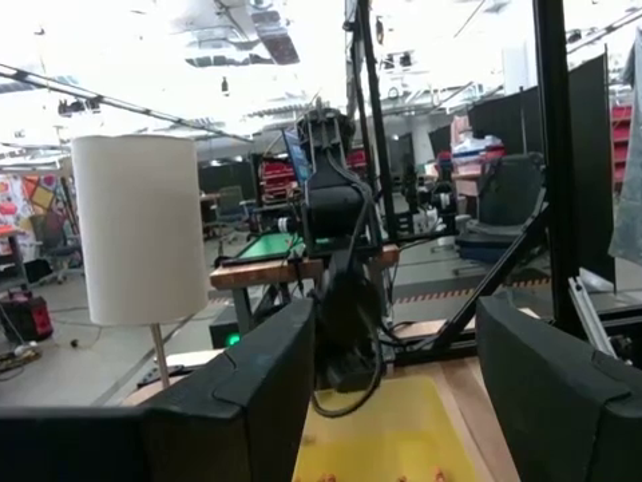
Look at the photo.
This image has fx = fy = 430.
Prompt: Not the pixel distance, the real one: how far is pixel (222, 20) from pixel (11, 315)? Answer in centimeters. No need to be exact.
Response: 357 cm

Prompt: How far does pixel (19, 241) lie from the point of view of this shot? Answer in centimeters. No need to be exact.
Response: 546 cm

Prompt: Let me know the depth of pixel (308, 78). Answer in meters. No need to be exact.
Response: 5.44 m

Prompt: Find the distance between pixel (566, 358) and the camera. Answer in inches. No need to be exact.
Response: 3 in

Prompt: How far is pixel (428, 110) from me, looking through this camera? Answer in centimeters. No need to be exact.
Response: 512 cm

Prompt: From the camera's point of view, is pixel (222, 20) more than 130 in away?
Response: yes

